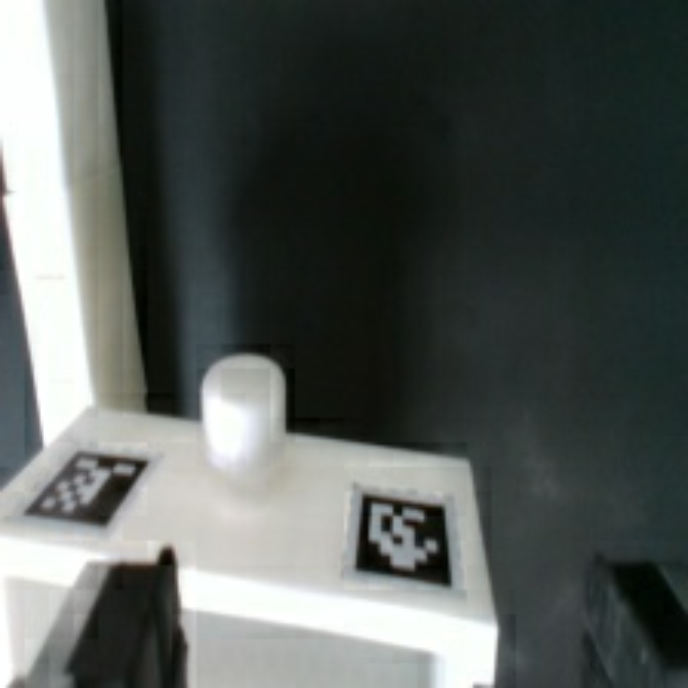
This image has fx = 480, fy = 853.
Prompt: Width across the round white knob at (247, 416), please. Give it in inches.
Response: Something like 0.7 in.

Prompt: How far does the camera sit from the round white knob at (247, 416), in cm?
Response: The camera is 10.3 cm from the round white knob at (247, 416).

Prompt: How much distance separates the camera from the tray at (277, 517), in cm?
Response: That's 11.2 cm.

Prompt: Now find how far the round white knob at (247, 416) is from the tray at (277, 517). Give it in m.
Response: Just about 0.017 m.

